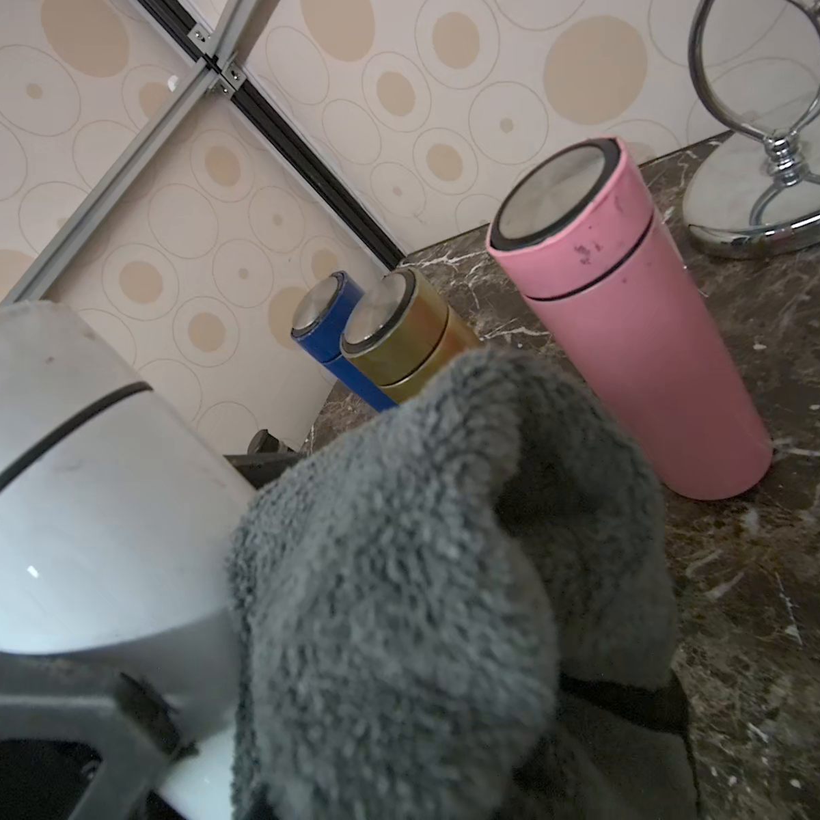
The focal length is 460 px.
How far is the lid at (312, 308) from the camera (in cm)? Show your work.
Physical size ≈ 5.5 cm
Edges: (292, 333), (340, 274)
Apparent size = √((340 − 292)² + (333 − 274)²) = 76 px
Depth = focal length × physical size ÷ apparent size = 460 × 5.5 ÷ 76 = 33.3 cm
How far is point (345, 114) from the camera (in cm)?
68.9
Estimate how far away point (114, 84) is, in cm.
64.3
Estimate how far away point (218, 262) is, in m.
0.73
